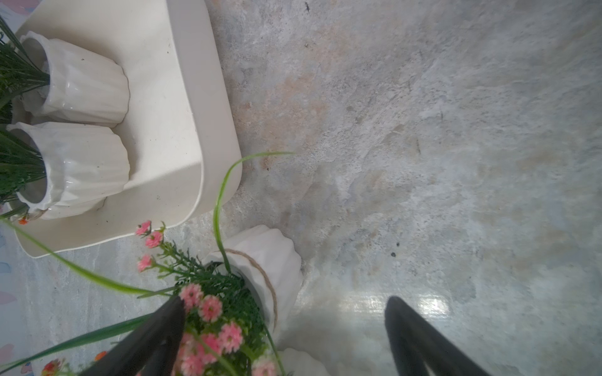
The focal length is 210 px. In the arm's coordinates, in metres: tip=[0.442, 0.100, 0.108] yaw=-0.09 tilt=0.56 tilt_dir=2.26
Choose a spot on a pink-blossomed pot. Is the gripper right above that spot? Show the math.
Pink-blossomed pot: at (279, 268)
Spot straight below the gripper: (335, 241)
Gap right in the picture ≈ -0.033 m
Gap up in the picture ≈ -0.012 m
Picture right, in the arm's axes = (cos(yaw), sin(yaw)) = (cos(-0.09), sin(-0.09)) = (0.996, -0.090)
Picture up, in the arm's axes = (-sin(yaw), cos(yaw)) = (0.090, 0.996)
Move = gap right * picture right + gap up * picture up = -0.033 * (0.996, -0.090) + (-0.012) * (0.090, 0.996) = (-0.034, -0.009) m
Goal = tip + move = (0.442, 0.100) + (-0.034, -0.009) = (0.408, 0.091) m
Length of the move = sqrt((-0.034)^2 + (-0.009)^2) = 0.035 m
Lined up (within 0.02 m)? 0.035 >= 0.02, so no
